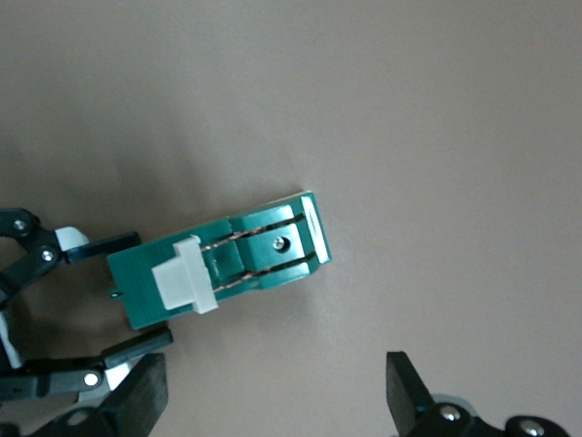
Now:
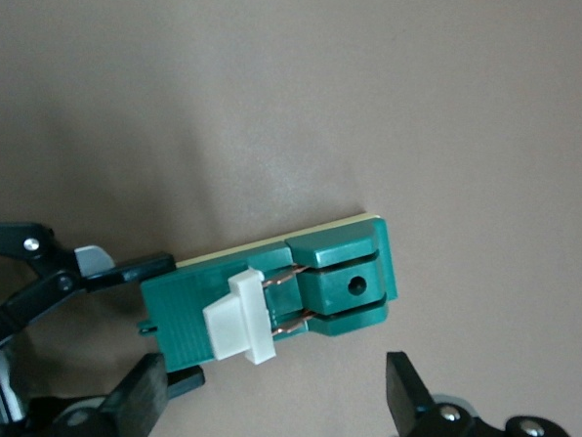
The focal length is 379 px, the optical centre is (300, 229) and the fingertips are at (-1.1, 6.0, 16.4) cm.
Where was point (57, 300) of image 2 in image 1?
[41, 269]
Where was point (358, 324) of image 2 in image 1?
[287, 277]
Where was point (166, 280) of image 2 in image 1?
[127, 251]
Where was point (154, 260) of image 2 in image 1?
[121, 237]
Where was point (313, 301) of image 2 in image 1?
[248, 262]
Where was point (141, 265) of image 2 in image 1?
[110, 241]
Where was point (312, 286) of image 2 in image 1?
[246, 249]
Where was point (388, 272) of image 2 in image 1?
[318, 237]
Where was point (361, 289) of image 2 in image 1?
[286, 248]
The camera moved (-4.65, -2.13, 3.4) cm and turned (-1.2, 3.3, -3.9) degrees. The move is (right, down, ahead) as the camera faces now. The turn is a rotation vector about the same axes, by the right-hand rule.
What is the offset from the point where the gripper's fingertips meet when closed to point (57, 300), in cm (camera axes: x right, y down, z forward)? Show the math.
Match in image 1: (41, 269)
Lens distortion: small
With the camera's turn undone = (41, 269) rotated by (1.2, -3.3, 3.9) degrees = (6, 243)
Parallax in y = 243 - 300 = -57 px
Pixels from centre = 243 - 229 = 14 px
Depth = (focal length · move down - pixels from centre · move ahead) / parallax = (379 · (-2.13) - 14 · 3.4) / (-57) = (-807.27 - 47.6) / (-57) = -854.87 / (-57) = 15.0 cm
Right of the camera = (x - centre x) · depth / focal length = (57 - 300) · 15.0 / 379 = -9.6 cm
Down from the camera = (y - centre y) · depth / focal length = (300 - 229) · 15.0 / 379 = 2.8 cm
From the fingertips = (right, down, depth) - fingertips = (-9.6, 2.8, 15.0) - (-1.1, 6.0, 16.4) = (-8.5, -3.2, -1.4) cm
Between the fingers? no
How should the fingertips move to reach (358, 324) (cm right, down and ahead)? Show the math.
Match in image 1: (287, 277)
Lens distortion: small
With the camera's turn undone = (287, 277) rotated by (1.2, -3.3, 3.9) degrees = (262, 267)
Parallax in x = 262 - 358 = -96 px
Pixels from centre = 262 - 300 = -38 px
Depth = (focal length · move right - pixels from centre · move ahead) / parallax = (379 · (-4.65) - (-38) · 3.4) / (-96) = (-1762.35 - (-129.2)) / (-96) = -1633.15 / (-96) = 17.0 cm
Right of the camera = (x - centre x) · depth / focal length = (358 - 300) · 17.0 / 379 = 2.6 cm
Down from the camera = (y - centre y) · depth / focal length = (324 - 229) · 17.0 / 379 = 4.3 cm
From the fingertips = (right, down, depth) - fingertips = (2.6, 4.3, 17.0) - (-1.1, 6.0, 16.4) = (3.7, -1.7, 0.6) cm
Between the fingers? maybe
